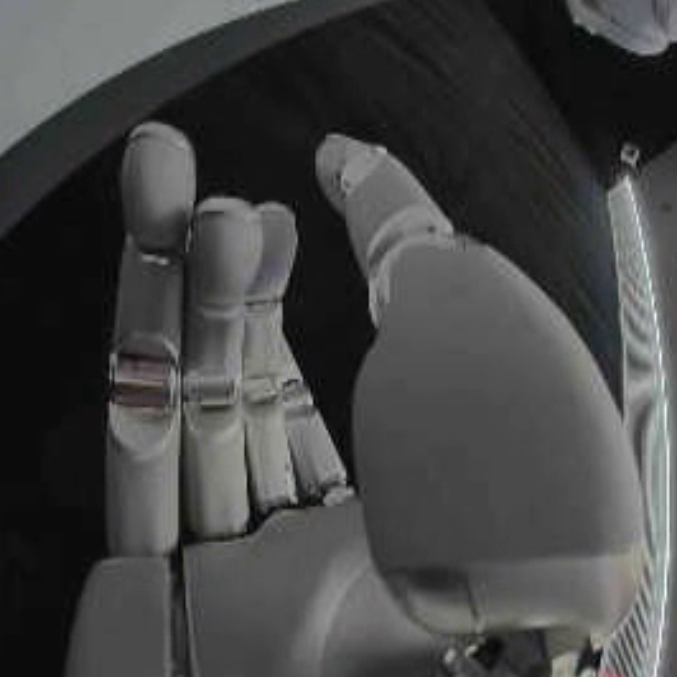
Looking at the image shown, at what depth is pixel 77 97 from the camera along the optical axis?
0.161 meters

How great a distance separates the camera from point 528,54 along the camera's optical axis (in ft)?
6.529

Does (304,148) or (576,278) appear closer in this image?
(304,148)

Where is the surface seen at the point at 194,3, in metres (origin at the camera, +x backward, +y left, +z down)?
(-0.182, 0.104, -0.185)

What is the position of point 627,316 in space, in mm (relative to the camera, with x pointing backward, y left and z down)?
(-1569, -1693, -68)

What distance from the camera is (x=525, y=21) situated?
1837mm

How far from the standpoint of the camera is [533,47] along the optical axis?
193.7 cm

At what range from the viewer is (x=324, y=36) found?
3.320 feet

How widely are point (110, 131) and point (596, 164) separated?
3.193 m

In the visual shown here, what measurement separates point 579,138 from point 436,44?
161.8cm

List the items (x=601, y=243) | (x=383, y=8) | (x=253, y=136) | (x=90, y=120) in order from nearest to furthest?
(x=90, y=120) → (x=253, y=136) → (x=383, y=8) → (x=601, y=243)

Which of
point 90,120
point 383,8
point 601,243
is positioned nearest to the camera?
point 90,120

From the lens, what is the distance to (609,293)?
5.279 ft

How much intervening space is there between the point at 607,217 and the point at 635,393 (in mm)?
1189

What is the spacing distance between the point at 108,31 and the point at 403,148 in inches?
40.22

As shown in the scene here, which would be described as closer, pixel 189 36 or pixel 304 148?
pixel 189 36

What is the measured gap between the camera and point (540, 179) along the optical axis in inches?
58.82

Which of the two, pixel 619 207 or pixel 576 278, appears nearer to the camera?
pixel 576 278

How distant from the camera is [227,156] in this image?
0.762 metres

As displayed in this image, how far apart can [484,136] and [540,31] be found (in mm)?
1485

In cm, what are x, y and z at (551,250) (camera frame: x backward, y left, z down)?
(-135.7, -97.3, -31.0)

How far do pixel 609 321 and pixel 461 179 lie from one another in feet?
3.865

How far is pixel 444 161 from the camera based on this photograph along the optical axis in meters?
1.127
